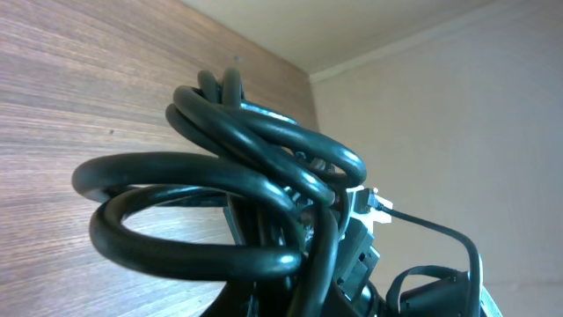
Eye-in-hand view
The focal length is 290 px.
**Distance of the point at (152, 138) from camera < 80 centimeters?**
Yep

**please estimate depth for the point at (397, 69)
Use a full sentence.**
The distance from the camera to the point at (397, 69) is 79.4 centimeters.

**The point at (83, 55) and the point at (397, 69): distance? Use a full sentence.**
Taking depth into account, the point at (83, 55) and the point at (397, 69) are 73.2 centimeters apart.

